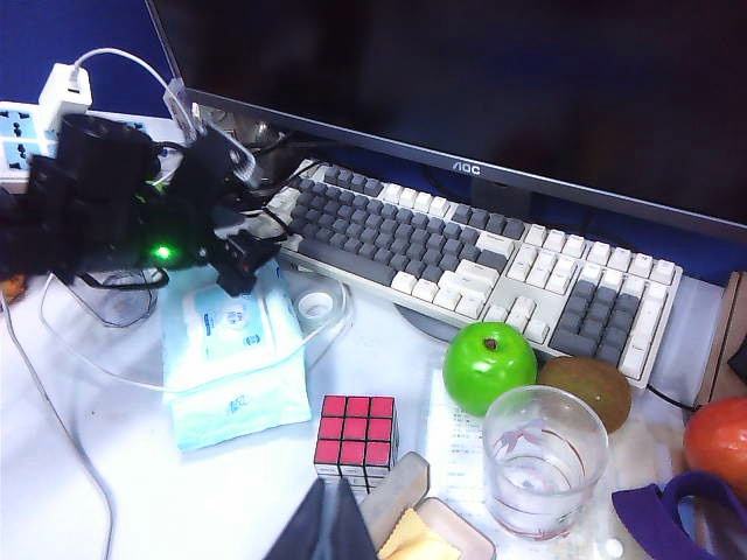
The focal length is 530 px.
How far away from the viewer does the purple strap seen at <647, 510> sit? [centimeters] Leave out the unit.

34.6

How far from the camera would you say the keyboard seen at <462, 265> is? [centimeters] Leave out the unit.

53.4

In the real world, how long is the keyboard seen at <462, 265>? [centimeters] Leave out the unit.

43.4

